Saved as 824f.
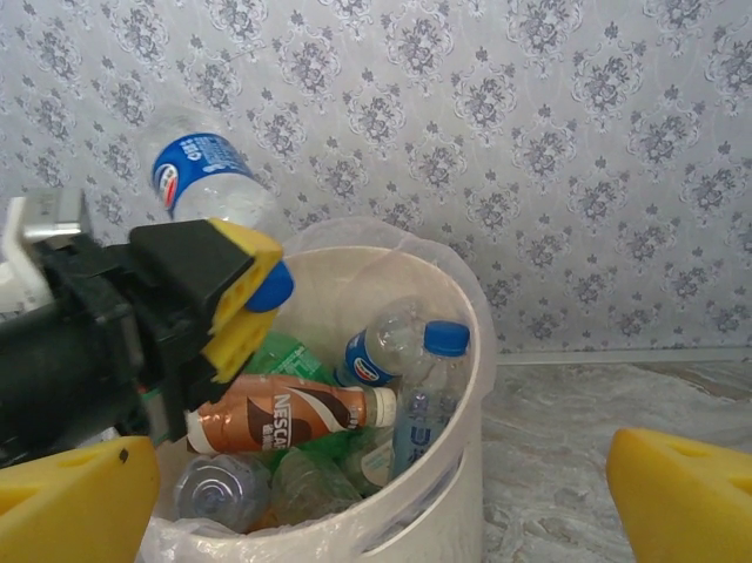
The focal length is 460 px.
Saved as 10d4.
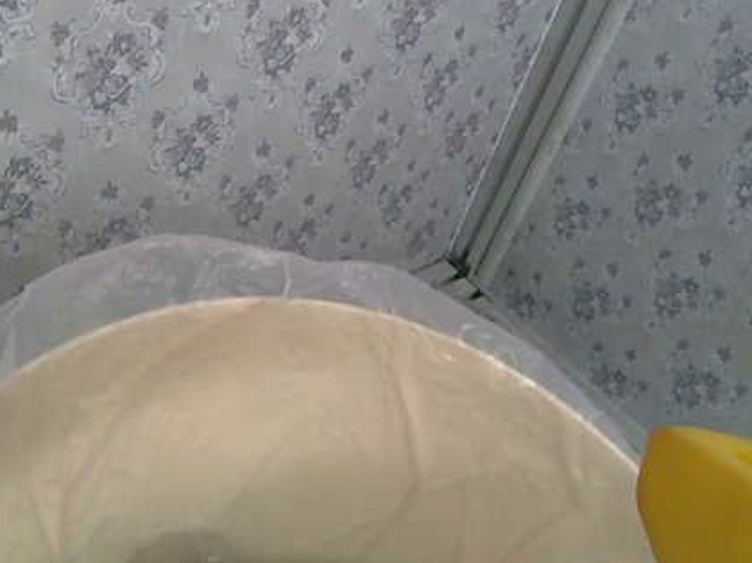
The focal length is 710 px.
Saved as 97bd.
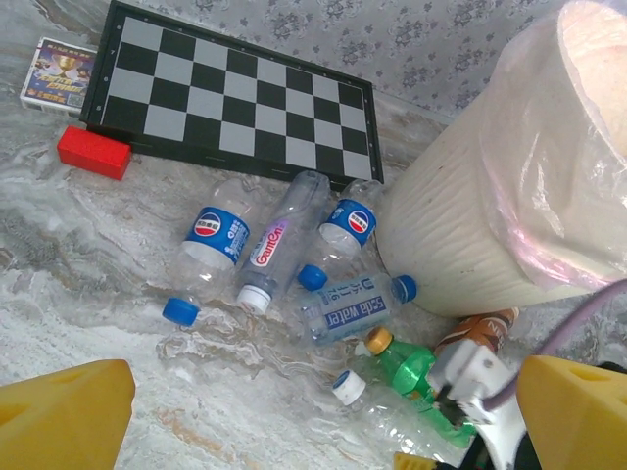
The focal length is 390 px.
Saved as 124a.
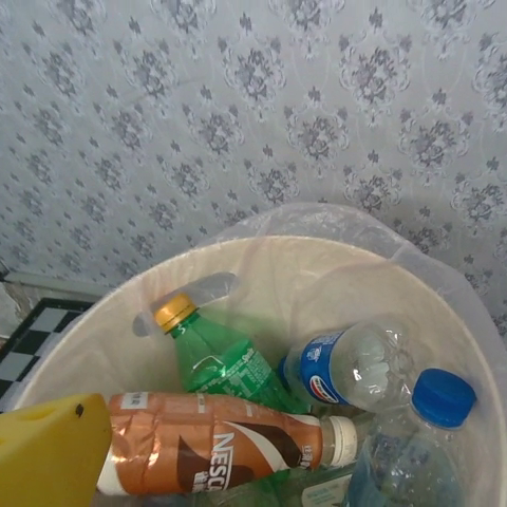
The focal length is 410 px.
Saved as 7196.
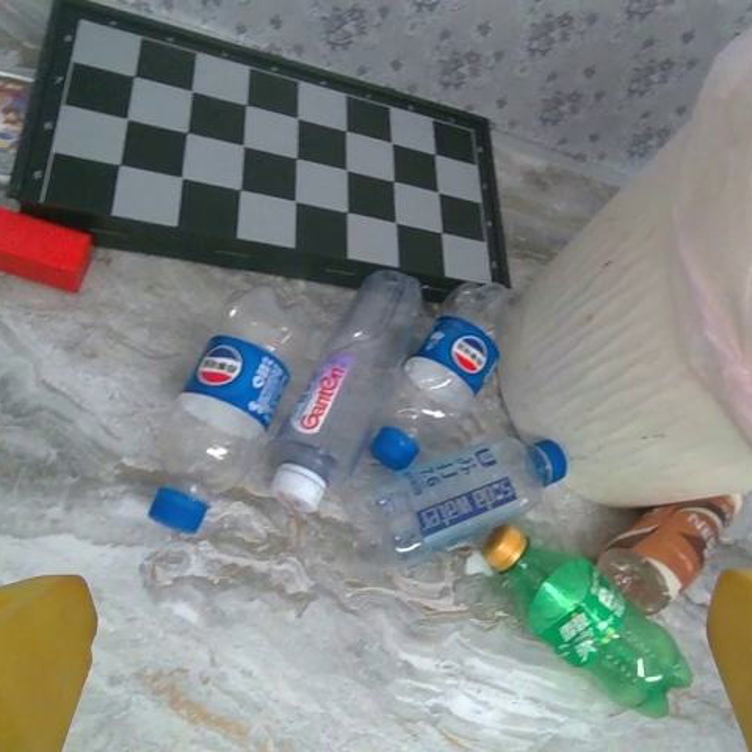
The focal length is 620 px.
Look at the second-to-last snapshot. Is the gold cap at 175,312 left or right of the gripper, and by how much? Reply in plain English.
About 0.099 meters to the left.
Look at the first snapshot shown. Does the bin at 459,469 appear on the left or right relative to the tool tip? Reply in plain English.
Going by the photo, right.
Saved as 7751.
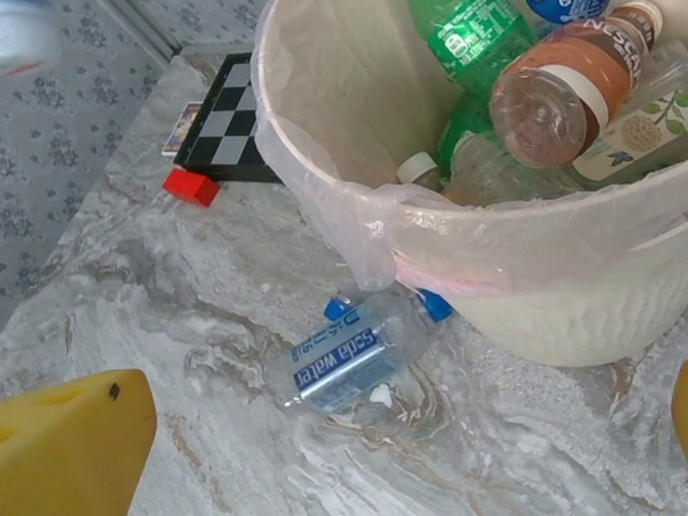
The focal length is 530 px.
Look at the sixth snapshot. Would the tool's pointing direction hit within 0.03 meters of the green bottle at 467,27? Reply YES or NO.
NO
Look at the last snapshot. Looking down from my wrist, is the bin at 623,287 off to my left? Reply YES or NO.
NO
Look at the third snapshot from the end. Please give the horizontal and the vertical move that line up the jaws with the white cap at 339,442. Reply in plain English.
You'd go 0.021 meters to the right and 0.163 meters down.
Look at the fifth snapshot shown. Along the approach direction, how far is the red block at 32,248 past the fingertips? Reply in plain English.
0.300 meters forward.
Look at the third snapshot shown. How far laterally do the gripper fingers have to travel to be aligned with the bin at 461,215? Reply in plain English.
0.135 meters to the right, approximately.
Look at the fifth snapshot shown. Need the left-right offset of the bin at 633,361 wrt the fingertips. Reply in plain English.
For the bin at 633,361: 0.141 meters to the right.
